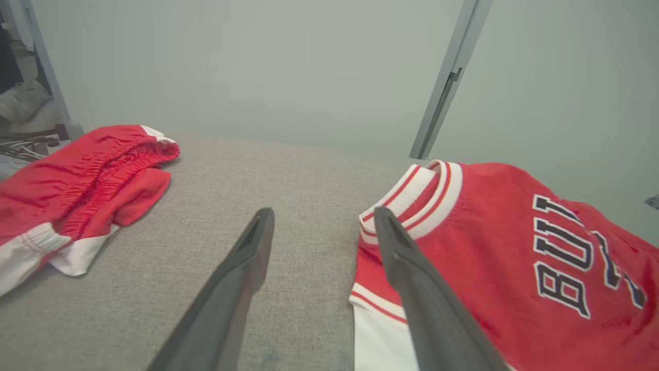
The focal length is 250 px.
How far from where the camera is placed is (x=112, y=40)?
1.747ft

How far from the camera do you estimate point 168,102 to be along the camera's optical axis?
0.617 metres

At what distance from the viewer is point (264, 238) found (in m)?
0.089

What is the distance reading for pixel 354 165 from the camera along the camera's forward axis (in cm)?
38.1

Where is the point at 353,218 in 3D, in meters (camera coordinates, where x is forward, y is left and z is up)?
(0.264, -0.024, -0.023)

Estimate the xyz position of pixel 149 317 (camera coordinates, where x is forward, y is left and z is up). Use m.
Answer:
(0.160, 0.118, -0.079)

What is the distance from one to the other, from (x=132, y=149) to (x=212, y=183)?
0.098 meters

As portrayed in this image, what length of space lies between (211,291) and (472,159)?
86.4 cm

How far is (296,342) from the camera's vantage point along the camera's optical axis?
16.0cm

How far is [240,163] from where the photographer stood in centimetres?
33.6

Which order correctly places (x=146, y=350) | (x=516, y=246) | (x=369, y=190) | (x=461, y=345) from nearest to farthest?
(x=461, y=345), (x=146, y=350), (x=516, y=246), (x=369, y=190)

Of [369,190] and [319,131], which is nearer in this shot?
[369,190]

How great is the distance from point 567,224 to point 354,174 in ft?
0.741

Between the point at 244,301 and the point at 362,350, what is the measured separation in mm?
120

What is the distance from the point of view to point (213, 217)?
0.238 metres

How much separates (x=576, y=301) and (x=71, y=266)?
0.381 m

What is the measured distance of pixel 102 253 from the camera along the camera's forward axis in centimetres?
19.1

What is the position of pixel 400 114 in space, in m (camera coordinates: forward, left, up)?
(0.678, -0.187, 0.223)

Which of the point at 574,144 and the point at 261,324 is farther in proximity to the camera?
the point at 574,144

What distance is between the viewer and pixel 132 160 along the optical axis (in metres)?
0.272

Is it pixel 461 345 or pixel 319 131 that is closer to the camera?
pixel 461 345

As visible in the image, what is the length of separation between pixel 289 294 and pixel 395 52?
611 mm

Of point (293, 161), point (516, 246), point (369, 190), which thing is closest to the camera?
point (516, 246)
